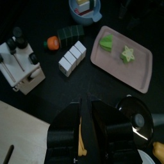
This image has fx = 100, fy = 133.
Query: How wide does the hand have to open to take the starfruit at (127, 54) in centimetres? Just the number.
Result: 4
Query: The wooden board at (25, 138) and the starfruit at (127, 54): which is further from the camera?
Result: starfruit
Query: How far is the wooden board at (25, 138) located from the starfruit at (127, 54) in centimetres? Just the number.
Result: 33
